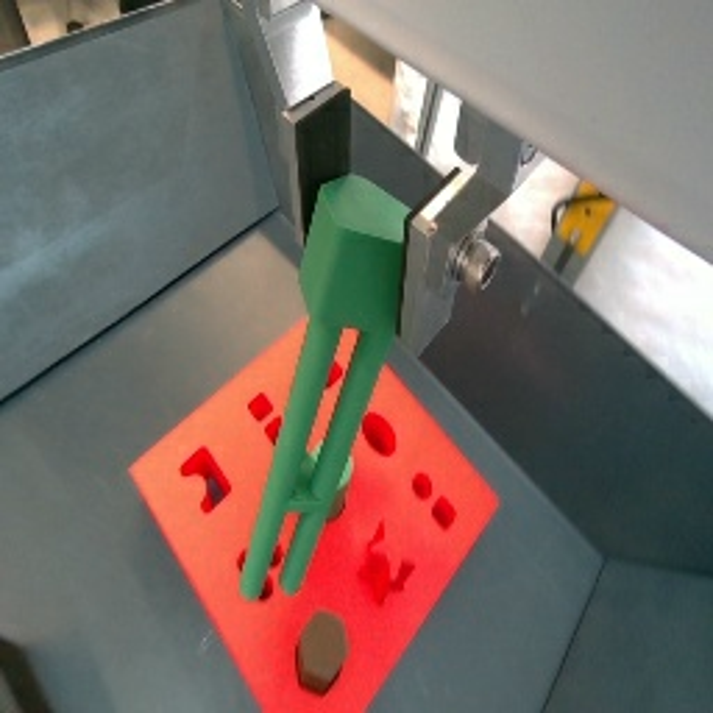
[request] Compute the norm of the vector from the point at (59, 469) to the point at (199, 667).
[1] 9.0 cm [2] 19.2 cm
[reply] 2
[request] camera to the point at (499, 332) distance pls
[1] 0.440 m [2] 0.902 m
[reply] 1
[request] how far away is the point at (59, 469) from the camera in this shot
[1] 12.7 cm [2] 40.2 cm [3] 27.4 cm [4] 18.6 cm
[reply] 2
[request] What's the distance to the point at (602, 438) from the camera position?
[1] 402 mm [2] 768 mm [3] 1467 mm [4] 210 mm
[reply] 1
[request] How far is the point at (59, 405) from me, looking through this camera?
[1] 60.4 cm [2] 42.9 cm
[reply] 2
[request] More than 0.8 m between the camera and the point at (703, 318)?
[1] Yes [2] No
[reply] 2
